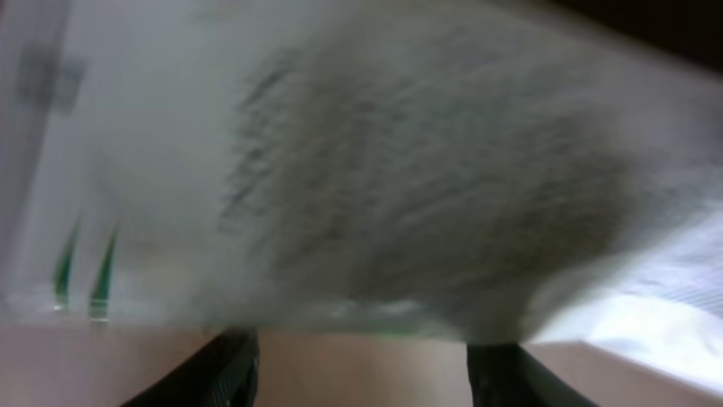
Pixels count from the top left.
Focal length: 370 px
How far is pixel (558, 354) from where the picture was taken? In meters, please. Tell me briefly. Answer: From the lens, pixel (558, 354) is about 0.133 m away.
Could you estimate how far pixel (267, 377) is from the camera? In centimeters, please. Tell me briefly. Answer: Seen from the camera, pixel (267, 377) lies at a depth of 14.7 cm.
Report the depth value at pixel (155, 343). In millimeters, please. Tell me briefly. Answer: The distance between the lens and pixel (155, 343) is 138 mm.
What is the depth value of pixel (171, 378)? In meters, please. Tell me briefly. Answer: Measured from the camera, pixel (171, 378) is 0.063 m away.
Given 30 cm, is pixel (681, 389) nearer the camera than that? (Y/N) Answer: Y
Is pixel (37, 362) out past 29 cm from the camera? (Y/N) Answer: N
